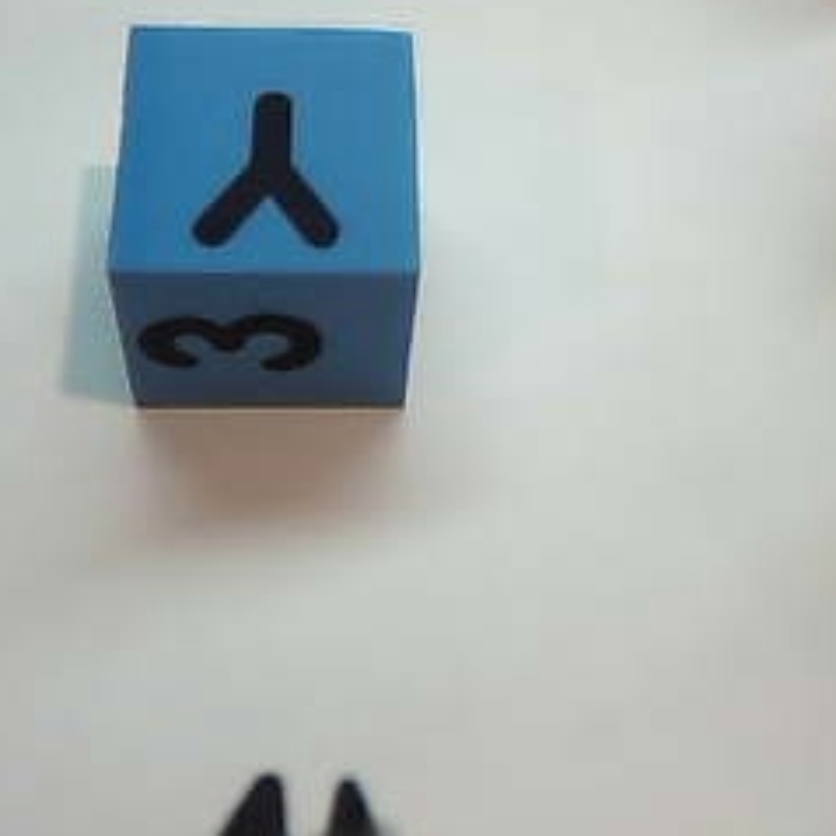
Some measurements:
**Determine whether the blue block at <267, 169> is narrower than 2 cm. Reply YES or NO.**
NO

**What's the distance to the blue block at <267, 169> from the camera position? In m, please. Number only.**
0.263

